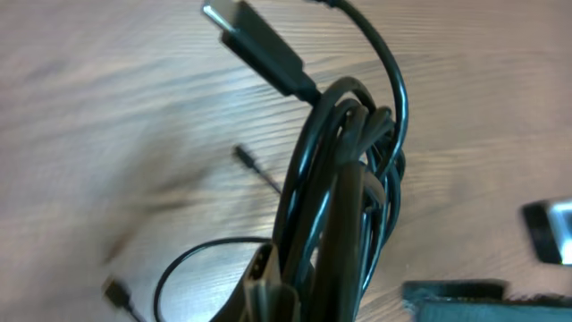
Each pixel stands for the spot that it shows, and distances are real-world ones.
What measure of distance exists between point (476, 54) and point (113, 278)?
0.501 meters

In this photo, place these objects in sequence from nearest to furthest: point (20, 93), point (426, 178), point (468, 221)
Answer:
1. point (20, 93)
2. point (426, 178)
3. point (468, 221)

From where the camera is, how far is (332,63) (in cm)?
32.1

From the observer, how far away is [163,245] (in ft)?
0.892

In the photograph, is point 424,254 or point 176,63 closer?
point 176,63

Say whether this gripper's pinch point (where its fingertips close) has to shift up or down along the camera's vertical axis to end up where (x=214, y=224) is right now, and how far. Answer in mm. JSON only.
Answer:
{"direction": "down", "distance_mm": 28}

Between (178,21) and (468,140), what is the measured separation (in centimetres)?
38.3

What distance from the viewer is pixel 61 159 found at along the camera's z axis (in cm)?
24.3

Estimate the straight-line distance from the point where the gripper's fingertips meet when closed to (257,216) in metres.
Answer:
0.208

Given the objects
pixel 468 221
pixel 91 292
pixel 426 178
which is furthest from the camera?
pixel 468 221

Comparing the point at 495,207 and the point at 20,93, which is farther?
the point at 495,207

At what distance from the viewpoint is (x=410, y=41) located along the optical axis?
0.354 m

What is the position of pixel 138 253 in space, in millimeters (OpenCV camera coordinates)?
(-136, 85, 266)

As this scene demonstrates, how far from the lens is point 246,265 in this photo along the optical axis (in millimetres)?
299

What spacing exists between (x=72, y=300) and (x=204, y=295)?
0.364 feet

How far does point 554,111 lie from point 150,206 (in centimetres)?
58.3

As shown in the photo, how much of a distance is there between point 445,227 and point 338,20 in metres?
0.296

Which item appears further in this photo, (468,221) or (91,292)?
(468,221)

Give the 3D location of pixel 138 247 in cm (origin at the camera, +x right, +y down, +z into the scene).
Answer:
(-13.7, 7.9, 26.5)

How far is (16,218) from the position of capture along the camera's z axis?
0.772 feet

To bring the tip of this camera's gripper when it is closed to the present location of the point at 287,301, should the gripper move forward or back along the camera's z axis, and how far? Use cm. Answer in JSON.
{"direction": "back", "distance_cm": 3.4}

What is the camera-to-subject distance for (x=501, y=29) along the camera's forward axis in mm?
404

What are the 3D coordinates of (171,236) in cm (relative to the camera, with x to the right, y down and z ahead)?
(-11.0, 7.1, 27.4)

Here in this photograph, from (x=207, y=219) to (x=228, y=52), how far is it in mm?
165

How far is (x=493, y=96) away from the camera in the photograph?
0.404 metres

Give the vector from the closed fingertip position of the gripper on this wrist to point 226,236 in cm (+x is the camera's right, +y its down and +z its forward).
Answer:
(-6.0, 4.2, 19.6)

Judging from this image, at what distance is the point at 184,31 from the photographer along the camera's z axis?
0.888ft
